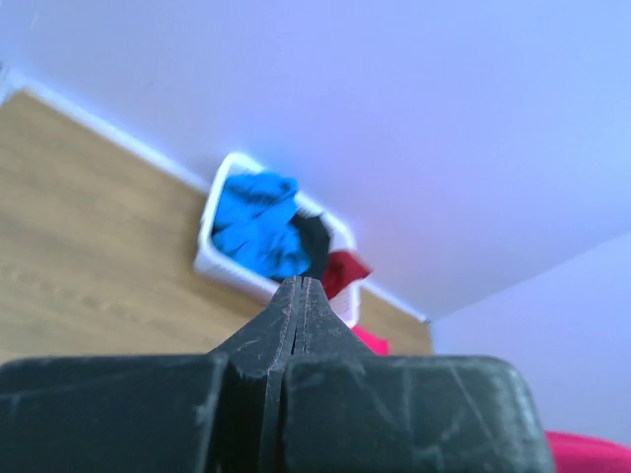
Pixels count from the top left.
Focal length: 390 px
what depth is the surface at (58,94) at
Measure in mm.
657 mm

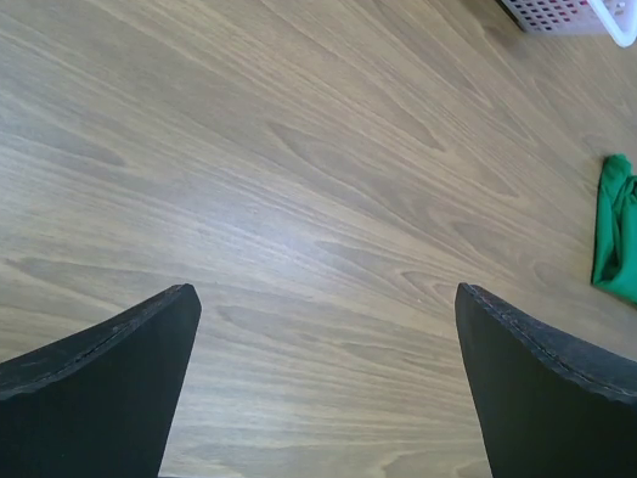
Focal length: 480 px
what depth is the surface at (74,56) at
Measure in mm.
274 mm

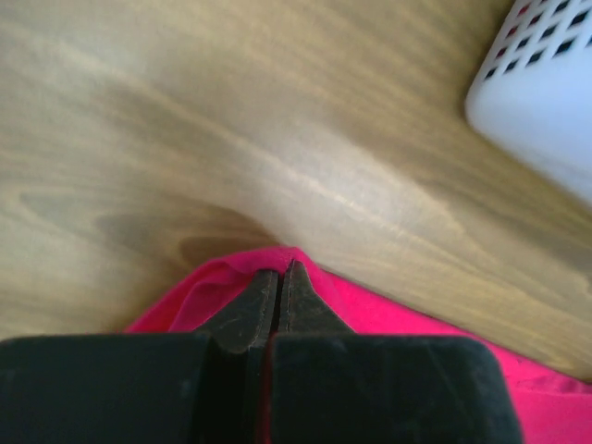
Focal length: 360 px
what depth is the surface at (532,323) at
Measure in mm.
268 mm

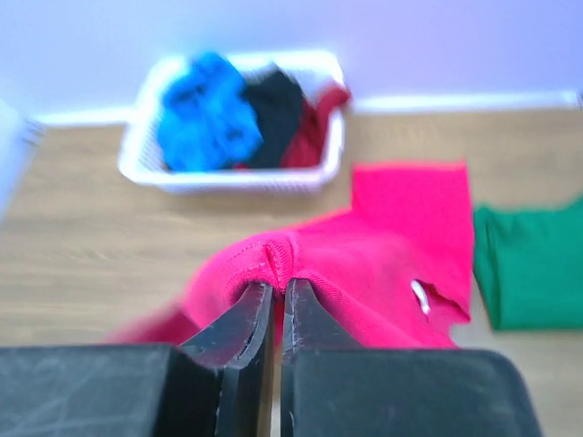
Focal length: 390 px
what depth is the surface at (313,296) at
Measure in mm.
110 mm

